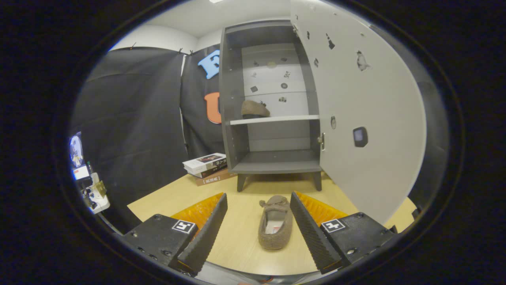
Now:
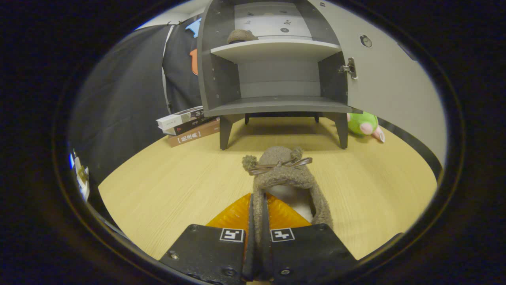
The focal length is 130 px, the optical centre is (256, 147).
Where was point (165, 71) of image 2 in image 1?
[182, 110]
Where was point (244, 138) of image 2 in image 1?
[253, 184]
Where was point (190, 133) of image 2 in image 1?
[212, 177]
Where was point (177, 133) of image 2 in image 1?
[202, 177]
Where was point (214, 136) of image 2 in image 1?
[230, 180]
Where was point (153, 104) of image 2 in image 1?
[172, 142]
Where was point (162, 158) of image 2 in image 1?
[191, 194]
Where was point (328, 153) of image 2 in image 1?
[307, 194]
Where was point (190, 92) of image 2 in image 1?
[205, 136]
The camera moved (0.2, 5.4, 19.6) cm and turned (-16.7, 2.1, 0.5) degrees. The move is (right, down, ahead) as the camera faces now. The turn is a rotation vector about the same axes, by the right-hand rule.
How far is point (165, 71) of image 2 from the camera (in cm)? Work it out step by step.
In image 1: (182, 110)
Lens distortion: too large to triangulate
Depth: about 63.8 cm
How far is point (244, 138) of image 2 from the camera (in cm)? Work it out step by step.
In image 1: (253, 184)
Lens distortion: too large to triangulate
Depth: about 44.4 cm
